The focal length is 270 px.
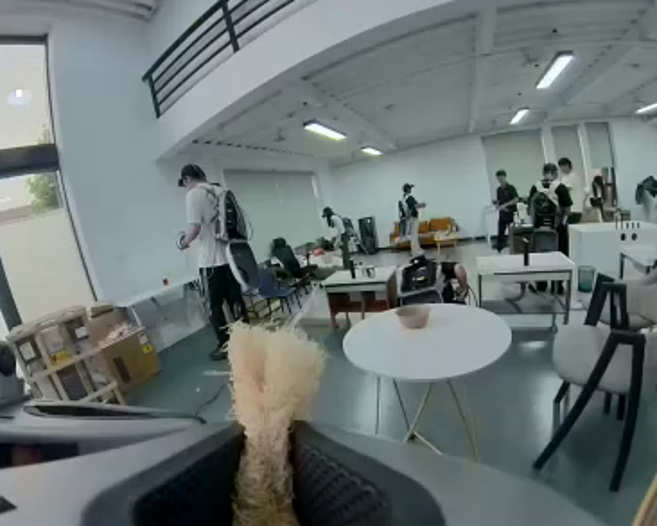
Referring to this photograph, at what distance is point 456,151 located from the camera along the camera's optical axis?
18.952 ft

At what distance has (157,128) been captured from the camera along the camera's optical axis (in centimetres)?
293.3

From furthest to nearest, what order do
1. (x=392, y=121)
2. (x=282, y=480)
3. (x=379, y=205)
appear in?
(x=379, y=205), (x=392, y=121), (x=282, y=480)

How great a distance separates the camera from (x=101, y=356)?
4.689ft

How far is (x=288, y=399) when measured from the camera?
92 mm

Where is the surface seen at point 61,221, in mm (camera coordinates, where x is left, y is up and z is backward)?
(3029, 585, -2228)

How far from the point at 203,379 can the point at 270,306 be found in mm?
1972

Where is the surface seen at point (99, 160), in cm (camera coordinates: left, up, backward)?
(264.8, 132.9, -246.8)

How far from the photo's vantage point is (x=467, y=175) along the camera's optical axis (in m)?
5.807

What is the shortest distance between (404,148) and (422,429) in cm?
616.9

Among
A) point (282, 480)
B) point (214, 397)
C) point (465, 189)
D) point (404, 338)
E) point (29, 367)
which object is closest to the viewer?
point (282, 480)

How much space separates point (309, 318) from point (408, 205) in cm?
406.2

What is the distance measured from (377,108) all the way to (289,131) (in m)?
1.484

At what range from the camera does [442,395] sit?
144.4 cm

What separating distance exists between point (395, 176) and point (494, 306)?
4.943 m

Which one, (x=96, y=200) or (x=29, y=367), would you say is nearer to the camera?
(x=29, y=367)

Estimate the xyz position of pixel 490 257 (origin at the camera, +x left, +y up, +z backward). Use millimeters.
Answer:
(-1356, 65, -2190)

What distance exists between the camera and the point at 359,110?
13.539ft

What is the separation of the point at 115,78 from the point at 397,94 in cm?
386.9

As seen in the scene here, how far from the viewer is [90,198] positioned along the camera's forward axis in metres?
2.386

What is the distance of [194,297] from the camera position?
3.213 m

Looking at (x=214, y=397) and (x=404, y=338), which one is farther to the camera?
(x=214, y=397)

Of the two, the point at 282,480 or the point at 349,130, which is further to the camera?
the point at 349,130
